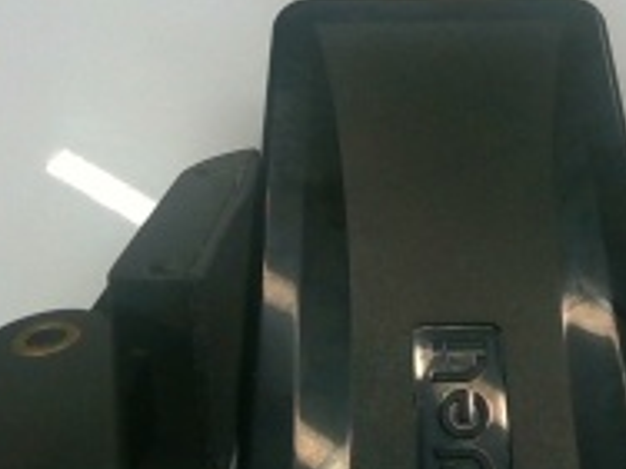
Question: Under 20 cm from the camera, the black eraser at (434,247)?
A: Yes B: No
Answer: A

Question: Using depth, how far is the black eraser at (434,247) from the spot at (614,320)?
Answer: 2.2 cm

Question: In terms of depth, which comes first from the camera: the spot at (451,28) or the spot at (614,320)?
A: the spot at (451,28) B: the spot at (614,320)
Answer: B

Question: How far off is the spot at (551,437) from whoever took this picture?
A: 7.2 cm B: 11.0 cm C: 26.0 cm D: 16.9 cm
Answer: A

Question: For this image, determine the depth of the spot at (431,157).
A: 0.9 cm B: 4.1 cm C: 8.9 cm D: 1.9 cm
Answer: C

Question: How far from the camera would you say the spot at (411,184) is?
A: 17.8 cm B: 8.7 cm
Answer: B

Question: Taking depth into account, what's the distance between the spot at (534,460) and the spot at (384,181)?
A: 1.6 cm B: 8.0 cm C: 3.6 cm D: 17.5 cm
Answer: C

